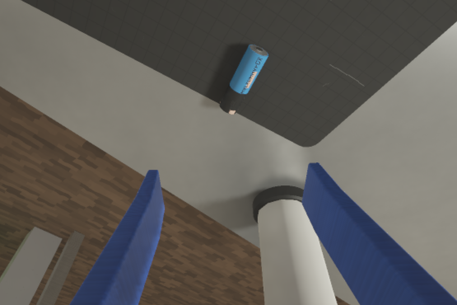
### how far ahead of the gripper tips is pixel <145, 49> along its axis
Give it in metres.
around 0.196 metres

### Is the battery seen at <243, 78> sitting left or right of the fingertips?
right

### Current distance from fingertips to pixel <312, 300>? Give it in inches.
around 9.0 inches

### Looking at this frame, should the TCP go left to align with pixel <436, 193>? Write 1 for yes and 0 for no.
0

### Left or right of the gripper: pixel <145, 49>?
left

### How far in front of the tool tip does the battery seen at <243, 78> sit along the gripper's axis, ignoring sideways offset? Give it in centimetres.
around 17.1 centimetres

